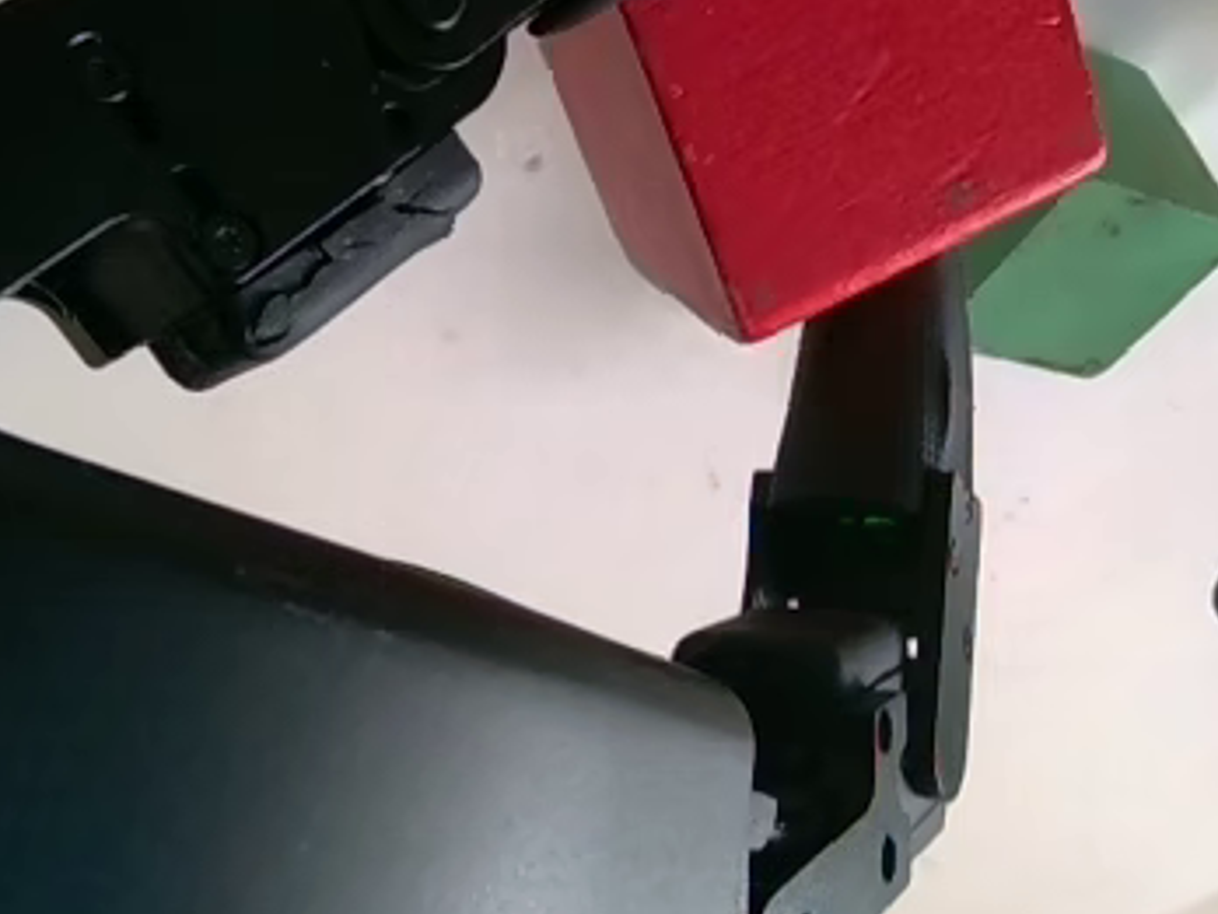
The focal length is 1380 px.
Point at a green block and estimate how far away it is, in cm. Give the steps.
Position in the image: (1072, 281)
Endpoints: (1029, 363), (1178, 126)
Size in pixels = sqrt((1178 - 1029)^2 + (363 - 126)^2) = 280 px
True size: about 5.2 cm
Distance from the camera = focal length * true size / size in pixels = 1380 * 5.2 / 280 = 25.6 cm
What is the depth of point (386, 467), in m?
0.321
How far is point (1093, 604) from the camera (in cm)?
43.5
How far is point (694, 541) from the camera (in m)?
0.365
